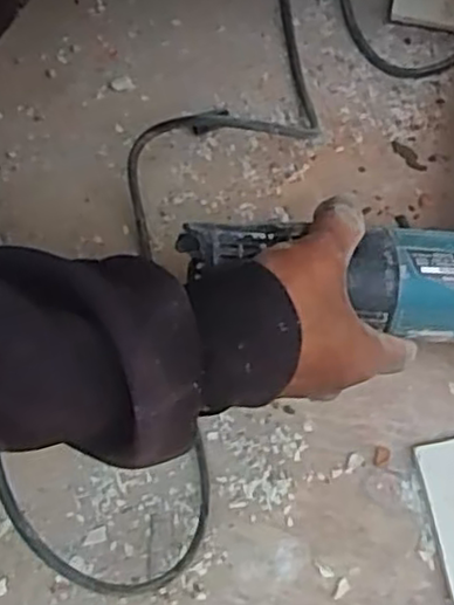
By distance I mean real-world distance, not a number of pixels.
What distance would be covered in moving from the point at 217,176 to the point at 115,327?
294 mm

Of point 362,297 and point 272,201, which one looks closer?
point 362,297

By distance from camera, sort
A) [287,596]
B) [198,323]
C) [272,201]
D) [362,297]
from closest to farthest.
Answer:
[198,323] → [362,297] → [287,596] → [272,201]

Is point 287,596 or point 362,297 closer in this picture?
point 362,297

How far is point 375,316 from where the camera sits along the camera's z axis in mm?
383

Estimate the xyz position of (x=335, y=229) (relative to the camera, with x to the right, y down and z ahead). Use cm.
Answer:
(5.0, -3.3, 36.2)

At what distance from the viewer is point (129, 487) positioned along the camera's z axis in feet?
1.669

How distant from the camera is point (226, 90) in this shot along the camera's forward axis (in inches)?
23.24

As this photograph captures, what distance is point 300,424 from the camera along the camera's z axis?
512 mm

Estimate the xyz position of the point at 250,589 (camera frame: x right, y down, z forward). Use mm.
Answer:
(16, 175, 486)

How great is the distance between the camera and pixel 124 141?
1.921 ft

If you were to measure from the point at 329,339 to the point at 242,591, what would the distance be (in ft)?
0.708

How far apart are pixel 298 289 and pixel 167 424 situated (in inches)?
3.20

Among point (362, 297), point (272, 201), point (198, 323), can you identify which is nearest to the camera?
point (198, 323)

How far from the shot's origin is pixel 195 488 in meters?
0.505

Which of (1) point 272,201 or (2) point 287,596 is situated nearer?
(2) point 287,596

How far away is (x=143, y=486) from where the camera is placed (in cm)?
50.8

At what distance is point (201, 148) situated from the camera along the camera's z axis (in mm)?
576

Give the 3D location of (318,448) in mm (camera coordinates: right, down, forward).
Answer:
(60, 94, 508)

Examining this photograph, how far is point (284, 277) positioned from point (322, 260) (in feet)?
0.068

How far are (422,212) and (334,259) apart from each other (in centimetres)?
22.1

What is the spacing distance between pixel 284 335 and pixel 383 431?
205 mm

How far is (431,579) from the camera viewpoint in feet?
1.569
